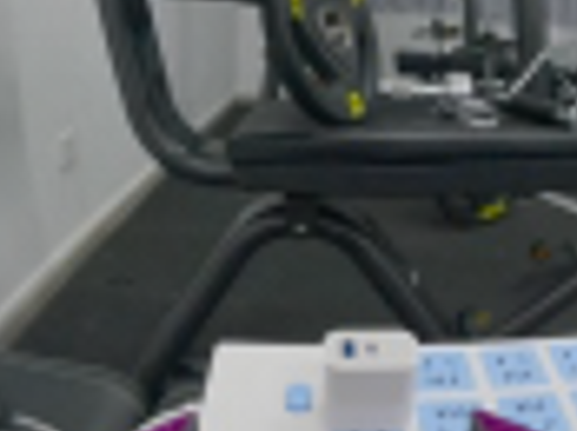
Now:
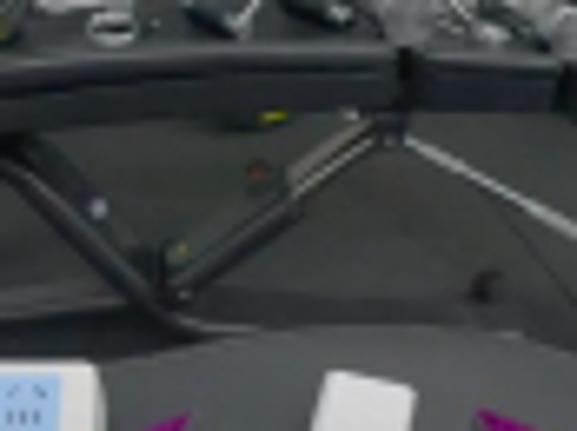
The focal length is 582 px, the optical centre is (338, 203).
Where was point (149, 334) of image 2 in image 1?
hidden
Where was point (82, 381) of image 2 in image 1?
out of view
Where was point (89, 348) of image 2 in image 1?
hidden
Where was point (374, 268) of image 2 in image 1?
out of view
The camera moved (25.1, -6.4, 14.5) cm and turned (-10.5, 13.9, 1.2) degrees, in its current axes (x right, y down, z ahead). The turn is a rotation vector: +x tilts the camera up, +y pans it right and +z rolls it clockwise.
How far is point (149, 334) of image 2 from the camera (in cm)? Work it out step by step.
In image 1: hidden, so can't triangulate
Depth by eye ≈ 95.5 cm
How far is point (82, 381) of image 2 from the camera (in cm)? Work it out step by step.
In image 1: out of view, so can't triangulate
Depth by eye ≈ 24.4 cm
